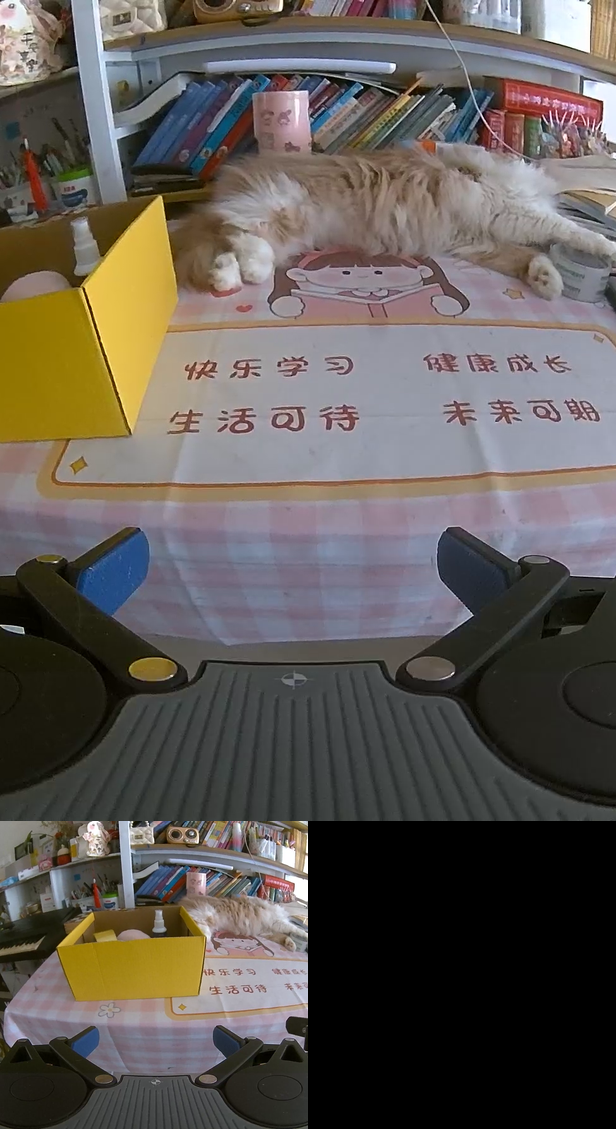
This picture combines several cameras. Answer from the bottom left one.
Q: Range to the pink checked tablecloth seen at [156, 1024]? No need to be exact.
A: 27 centimetres
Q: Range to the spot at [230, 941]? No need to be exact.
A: 51 centimetres
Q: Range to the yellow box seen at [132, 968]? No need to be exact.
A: 27 centimetres
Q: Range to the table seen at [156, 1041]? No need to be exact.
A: 28 centimetres
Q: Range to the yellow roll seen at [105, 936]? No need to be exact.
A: 35 centimetres
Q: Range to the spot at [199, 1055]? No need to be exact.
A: 30 centimetres
